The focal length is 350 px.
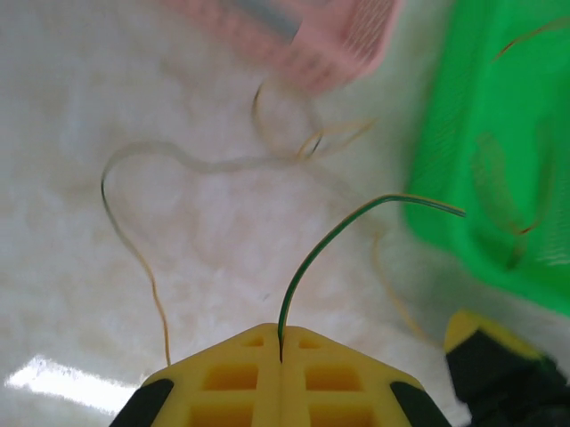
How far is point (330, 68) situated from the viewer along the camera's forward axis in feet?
0.851

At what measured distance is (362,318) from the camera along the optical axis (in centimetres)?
33.3

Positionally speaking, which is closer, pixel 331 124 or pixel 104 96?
pixel 104 96

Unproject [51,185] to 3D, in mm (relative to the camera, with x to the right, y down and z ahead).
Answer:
(-159, -22, 243)

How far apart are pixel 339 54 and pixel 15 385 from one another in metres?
0.311

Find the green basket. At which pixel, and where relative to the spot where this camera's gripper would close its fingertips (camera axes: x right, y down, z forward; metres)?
(499, 133), offset (0.261, -0.133, 0.319)

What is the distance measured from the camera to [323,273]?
1.049 feet

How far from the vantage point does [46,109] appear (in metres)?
0.244

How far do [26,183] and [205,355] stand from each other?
0.232m

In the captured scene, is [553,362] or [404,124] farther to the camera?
[404,124]

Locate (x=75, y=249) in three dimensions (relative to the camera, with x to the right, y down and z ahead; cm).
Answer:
(-14.4, 2.3, 24.6)

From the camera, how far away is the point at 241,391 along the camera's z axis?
61 millimetres

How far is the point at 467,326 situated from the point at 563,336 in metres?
0.295

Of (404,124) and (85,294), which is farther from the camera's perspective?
(404,124)

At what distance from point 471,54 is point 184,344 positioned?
360 millimetres

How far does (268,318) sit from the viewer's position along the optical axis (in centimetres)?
29.7

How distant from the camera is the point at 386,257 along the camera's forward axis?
34.7cm

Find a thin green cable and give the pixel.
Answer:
(329, 237)

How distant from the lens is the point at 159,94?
27.4 centimetres

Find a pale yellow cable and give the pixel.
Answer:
(142, 258)
